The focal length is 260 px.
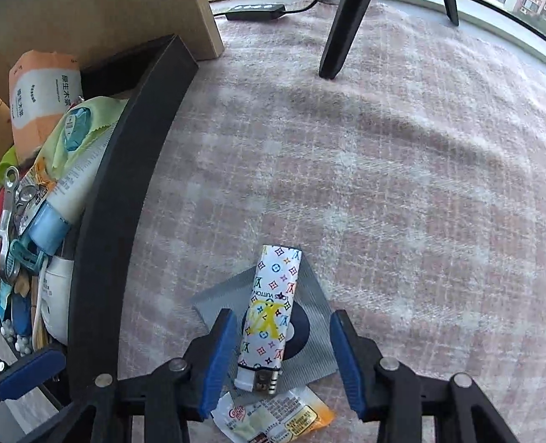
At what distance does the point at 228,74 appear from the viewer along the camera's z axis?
0.629 feet

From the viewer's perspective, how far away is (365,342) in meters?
0.09

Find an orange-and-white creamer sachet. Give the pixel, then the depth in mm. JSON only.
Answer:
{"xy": [277, 423], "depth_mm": 115}

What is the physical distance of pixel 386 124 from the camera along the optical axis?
14.9cm

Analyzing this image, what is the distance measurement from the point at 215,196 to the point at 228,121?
0.190ft

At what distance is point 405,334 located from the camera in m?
0.12

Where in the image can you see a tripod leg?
[346,22]

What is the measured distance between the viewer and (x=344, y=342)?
0.09m

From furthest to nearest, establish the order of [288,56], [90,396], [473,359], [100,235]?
[288,56] → [100,235] → [473,359] → [90,396]

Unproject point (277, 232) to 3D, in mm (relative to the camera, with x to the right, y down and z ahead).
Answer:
(3, 6, 147)

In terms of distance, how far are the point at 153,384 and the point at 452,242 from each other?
0.16m

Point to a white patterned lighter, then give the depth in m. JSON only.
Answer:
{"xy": [271, 312], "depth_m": 0.124}

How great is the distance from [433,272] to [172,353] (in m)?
0.17

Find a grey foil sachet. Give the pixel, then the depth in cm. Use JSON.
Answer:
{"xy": [311, 347], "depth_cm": 12.1}

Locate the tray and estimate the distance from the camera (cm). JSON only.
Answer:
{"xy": [114, 221], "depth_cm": 15.9}

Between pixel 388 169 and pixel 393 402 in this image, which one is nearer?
pixel 393 402

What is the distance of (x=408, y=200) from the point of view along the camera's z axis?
0.13m

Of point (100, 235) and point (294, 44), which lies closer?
point (100, 235)

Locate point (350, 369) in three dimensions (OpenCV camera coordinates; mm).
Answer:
(26, 50, 75)

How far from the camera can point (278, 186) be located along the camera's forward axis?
0.505ft

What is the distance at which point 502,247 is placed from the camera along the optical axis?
112 millimetres

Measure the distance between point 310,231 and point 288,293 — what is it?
37mm
